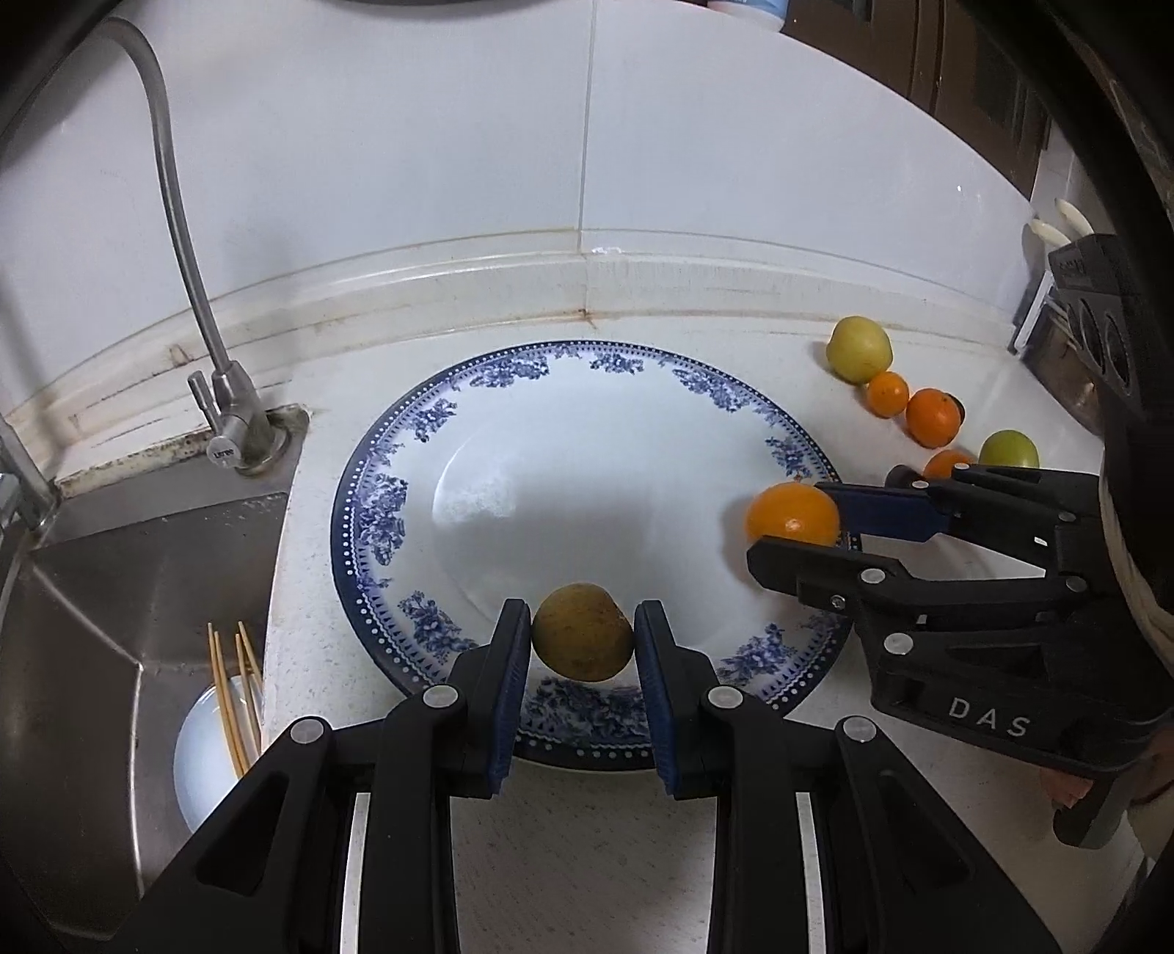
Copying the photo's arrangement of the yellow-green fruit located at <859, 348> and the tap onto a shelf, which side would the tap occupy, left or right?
left
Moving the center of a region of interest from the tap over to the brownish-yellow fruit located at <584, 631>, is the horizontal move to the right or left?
right
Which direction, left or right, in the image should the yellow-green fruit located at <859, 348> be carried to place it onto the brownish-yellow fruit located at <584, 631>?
left
